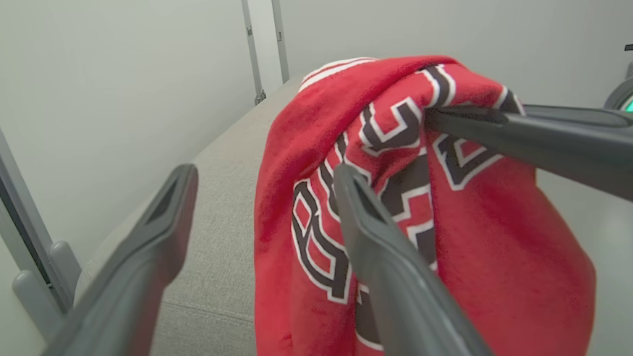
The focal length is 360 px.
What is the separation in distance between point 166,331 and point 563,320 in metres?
0.336

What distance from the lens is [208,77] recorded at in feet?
3.692

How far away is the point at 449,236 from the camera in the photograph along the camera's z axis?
15.0 centimetres

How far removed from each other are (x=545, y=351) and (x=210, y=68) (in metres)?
1.159

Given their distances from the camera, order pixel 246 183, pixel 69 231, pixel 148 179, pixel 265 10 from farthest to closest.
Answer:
pixel 265 10
pixel 148 179
pixel 69 231
pixel 246 183

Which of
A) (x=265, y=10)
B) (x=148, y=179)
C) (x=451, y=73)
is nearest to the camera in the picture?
(x=451, y=73)

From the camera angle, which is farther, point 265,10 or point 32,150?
point 265,10

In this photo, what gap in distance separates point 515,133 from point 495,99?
15 mm

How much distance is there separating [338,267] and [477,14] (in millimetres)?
1232

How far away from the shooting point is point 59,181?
2.054 ft

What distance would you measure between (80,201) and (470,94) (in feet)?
2.510

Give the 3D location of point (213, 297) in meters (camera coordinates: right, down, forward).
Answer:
(-0.103, 0.118, 0.351)

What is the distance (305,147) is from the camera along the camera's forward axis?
6.25 inches

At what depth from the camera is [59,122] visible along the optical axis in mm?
615

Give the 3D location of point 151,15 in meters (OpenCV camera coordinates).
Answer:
(-0.423, -0.420, 0.837)

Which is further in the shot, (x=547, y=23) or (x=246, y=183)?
(x=547, y=23)

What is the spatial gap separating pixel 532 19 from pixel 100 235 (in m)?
1.335

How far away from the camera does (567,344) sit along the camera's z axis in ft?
0.517

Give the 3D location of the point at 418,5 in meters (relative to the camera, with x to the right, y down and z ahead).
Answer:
(0.335, -0.568, 1.154)

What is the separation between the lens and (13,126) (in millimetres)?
530

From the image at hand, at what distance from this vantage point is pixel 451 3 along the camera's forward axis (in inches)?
44.45

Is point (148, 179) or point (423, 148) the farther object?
point (148, 179)

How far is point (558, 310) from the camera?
0.509 ft
